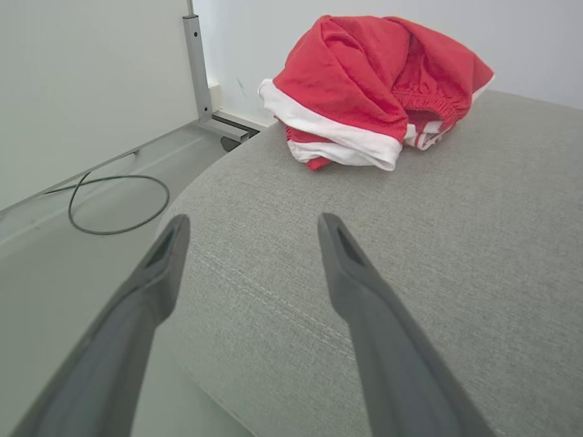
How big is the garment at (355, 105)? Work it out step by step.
True span ≈ 16.7 cm
Edges: (304, 162), (427, 28)
Apparent span = √((427 - 304)² + (162 - 28)²) = 182 px
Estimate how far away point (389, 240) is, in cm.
24.4
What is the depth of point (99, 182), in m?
0.903
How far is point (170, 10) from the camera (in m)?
0.820
